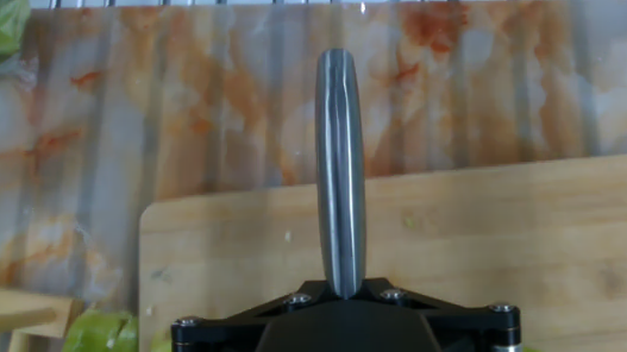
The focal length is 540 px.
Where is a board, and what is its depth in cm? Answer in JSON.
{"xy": [580, 238], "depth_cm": 30.8}
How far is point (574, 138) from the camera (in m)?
0.340
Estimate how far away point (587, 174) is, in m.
0.317
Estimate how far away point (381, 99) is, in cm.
35.4
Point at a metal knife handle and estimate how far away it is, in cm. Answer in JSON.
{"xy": [337, 112], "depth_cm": 15.9}
